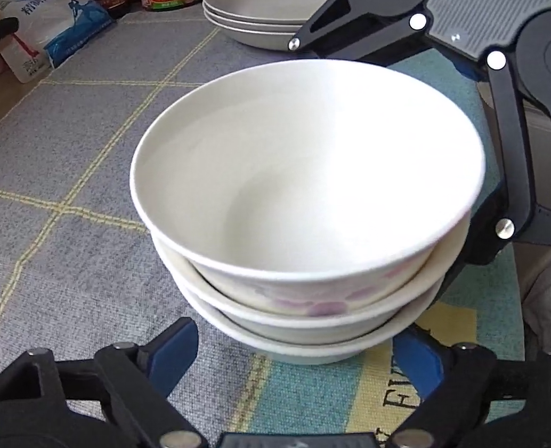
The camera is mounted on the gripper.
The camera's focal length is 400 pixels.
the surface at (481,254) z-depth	5.3 inches
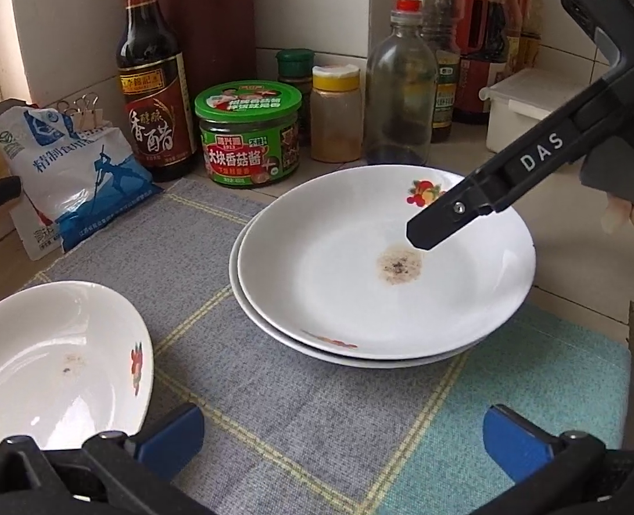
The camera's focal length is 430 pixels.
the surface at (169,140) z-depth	16.1 inches
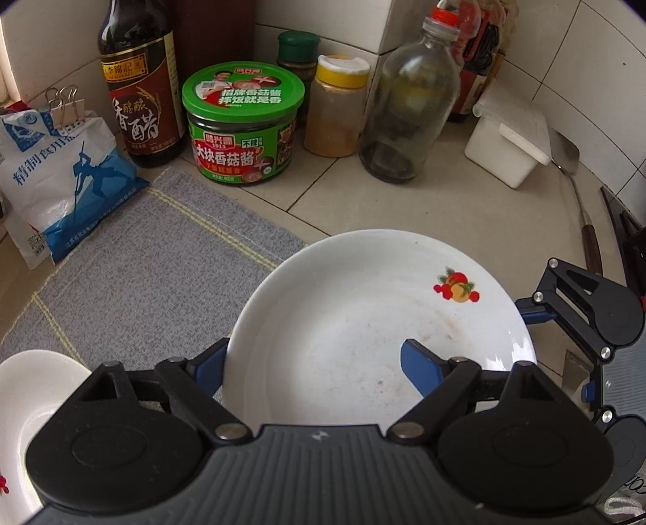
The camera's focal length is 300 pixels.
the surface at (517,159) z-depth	11.3 inches
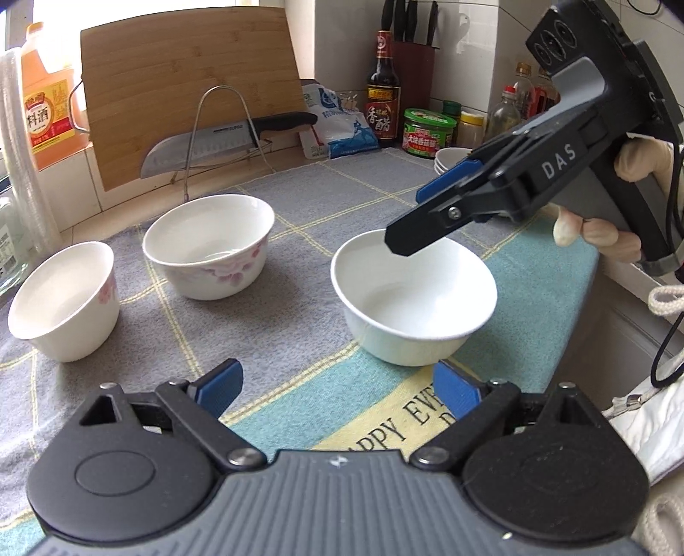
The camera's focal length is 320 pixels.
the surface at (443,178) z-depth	8.6 inches
